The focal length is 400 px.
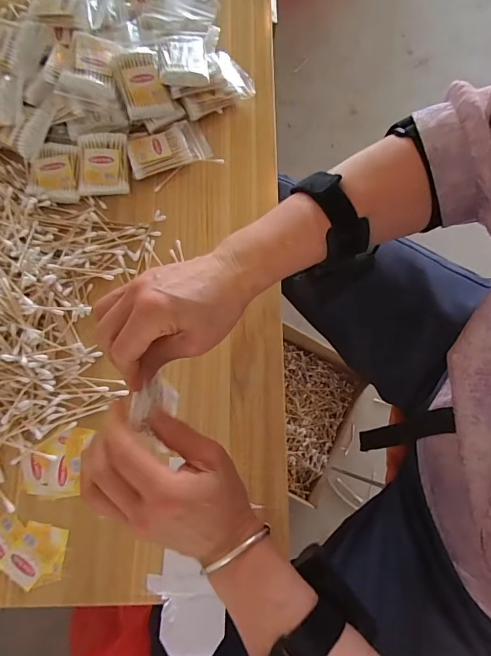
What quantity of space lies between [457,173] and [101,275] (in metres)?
0.36

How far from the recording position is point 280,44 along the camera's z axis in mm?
1095

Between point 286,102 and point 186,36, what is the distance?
67.5 centimetres

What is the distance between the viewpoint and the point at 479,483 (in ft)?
0.95

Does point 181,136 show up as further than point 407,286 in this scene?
Yes

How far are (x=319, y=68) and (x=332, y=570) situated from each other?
122.2 cm

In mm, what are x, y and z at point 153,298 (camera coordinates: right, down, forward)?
(-62, -19, 265)

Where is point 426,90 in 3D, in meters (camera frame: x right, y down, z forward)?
(0.520, -0.678, 1.138)

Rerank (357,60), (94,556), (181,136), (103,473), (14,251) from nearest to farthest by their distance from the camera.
(103,473) < (94,556) < (14,251) < (181,136) < (357,60)

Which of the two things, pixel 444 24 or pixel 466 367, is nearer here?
pixel 466 367

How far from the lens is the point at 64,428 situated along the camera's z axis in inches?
16.21

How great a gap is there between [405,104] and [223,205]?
0.93m

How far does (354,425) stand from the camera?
90.3cm

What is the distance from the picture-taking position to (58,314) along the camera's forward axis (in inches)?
16.72

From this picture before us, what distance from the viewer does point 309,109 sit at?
1098 millimetres

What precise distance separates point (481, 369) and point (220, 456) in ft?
0.64

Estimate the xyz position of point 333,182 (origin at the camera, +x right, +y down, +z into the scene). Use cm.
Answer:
(6.5, -10.7, 29.2)

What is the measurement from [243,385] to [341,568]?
0.720ft

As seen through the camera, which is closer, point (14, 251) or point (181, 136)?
point (14, 251)

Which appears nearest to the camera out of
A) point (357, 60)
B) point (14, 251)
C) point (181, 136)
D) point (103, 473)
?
point (103, 473)

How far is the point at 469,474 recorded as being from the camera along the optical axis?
11.70 inches

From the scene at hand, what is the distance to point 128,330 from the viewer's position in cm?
26.8

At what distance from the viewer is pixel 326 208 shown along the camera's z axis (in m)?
0.29
